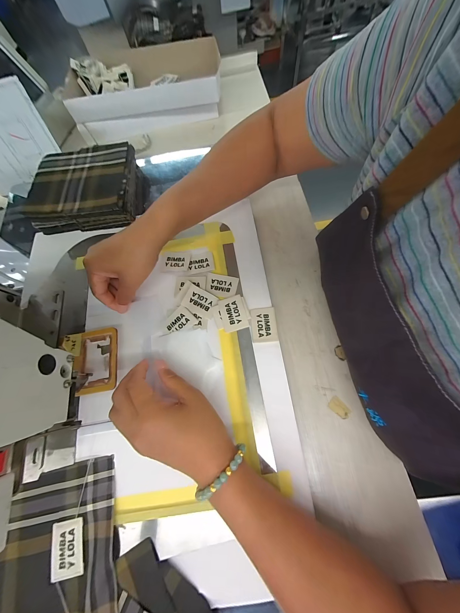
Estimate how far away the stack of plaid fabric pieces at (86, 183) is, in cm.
37.3
